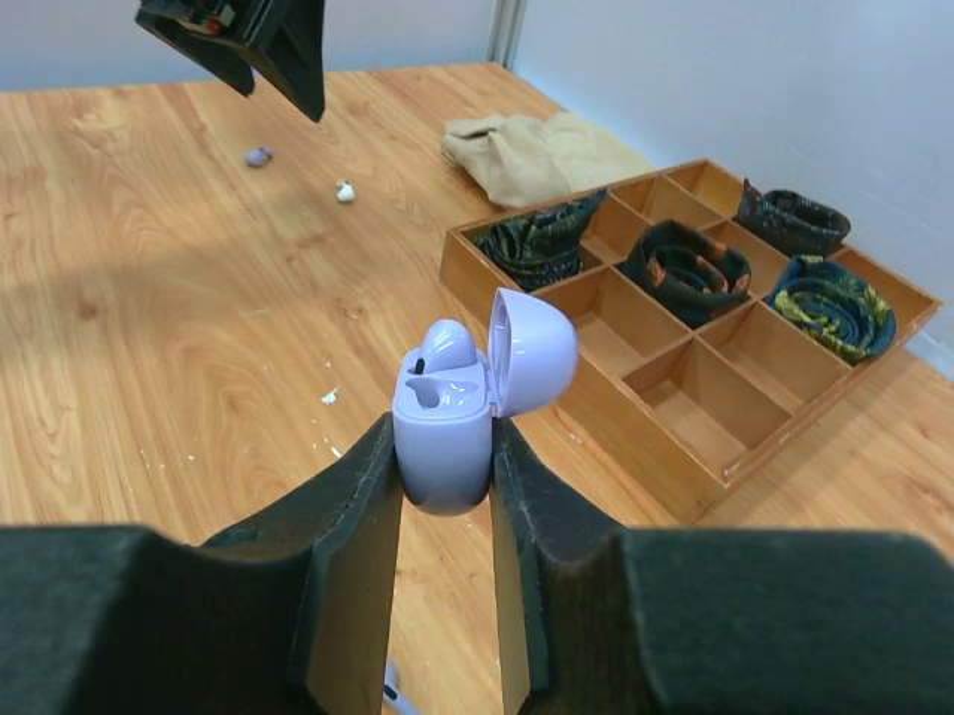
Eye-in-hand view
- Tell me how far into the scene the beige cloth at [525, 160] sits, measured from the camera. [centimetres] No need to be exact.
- Depth: 53 centimetres.
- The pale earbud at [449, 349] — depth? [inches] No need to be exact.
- Its depth is about 5 inches.
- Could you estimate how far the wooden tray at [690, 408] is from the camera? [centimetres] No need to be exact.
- The wooden tray at [690, 408] sits about 41 centimetres away.
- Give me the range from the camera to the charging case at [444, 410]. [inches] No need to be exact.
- Roughly 5 inches from the viewpoint.
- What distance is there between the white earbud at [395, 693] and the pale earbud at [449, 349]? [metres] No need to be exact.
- Around 0.19 metres.
